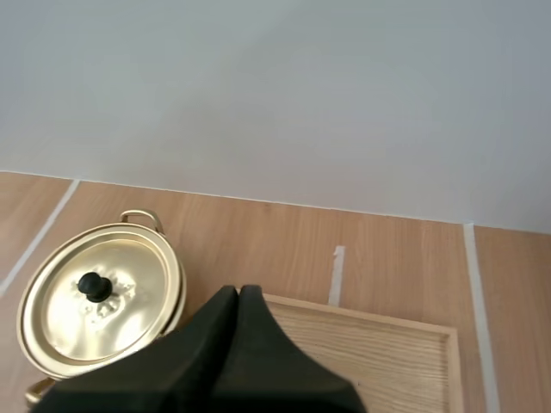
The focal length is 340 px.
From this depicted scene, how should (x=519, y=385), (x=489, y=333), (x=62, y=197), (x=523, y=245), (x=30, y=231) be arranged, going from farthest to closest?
(x=62, y=197) > (x=30, y=231) > (x=523, y=245) > (x=489, y=333) > (x=519, y=385)

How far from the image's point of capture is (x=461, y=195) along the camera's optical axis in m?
0.402

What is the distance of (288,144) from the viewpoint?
0.396 meters

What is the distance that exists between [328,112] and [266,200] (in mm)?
189

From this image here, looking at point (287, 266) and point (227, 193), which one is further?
point (227, 193)

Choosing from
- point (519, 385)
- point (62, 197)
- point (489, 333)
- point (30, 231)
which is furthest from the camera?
point (62, 197)

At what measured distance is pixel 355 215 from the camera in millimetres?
470

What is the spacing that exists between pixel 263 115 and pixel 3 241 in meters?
0.452

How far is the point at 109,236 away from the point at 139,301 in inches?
3.78

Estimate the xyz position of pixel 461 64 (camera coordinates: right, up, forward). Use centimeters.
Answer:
(15.4, 12.2, 27.7)

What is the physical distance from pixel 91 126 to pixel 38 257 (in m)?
0.210

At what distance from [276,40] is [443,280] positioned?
1.079 ft

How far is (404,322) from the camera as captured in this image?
0.355m

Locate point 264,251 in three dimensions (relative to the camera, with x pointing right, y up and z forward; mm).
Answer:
(-17, -56, 451)

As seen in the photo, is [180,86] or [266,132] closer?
[180,86]

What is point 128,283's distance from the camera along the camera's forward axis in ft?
1.178

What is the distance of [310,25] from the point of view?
277 millimetres

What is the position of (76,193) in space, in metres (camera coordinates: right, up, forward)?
(-0.333, 0.028, 0.548)

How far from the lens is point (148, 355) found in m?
0.063

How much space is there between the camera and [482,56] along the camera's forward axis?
0.268 meters

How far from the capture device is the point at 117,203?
1.730 feet

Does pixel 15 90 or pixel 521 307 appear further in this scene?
pixel 15 90

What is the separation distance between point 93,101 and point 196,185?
0.174 metres
